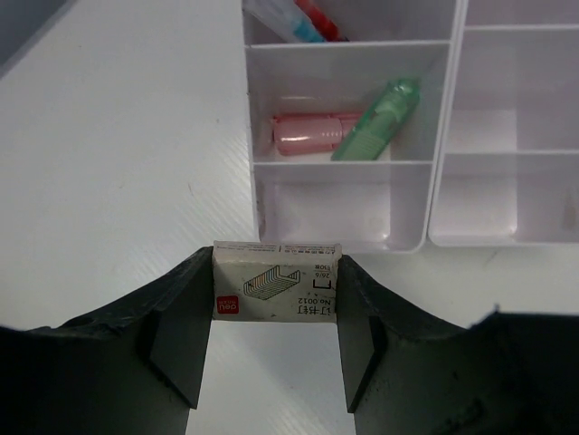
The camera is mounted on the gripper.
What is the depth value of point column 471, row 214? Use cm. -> It's 26.3 cm away.
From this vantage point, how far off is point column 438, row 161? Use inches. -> It's roughly 6.9 in from the lens.
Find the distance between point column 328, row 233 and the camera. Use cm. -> Maybe 26.7 cm.
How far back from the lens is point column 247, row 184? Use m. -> It's 0.275 m away.
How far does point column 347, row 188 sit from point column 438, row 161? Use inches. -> It's about 3.5 in.
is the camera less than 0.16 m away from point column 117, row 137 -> no
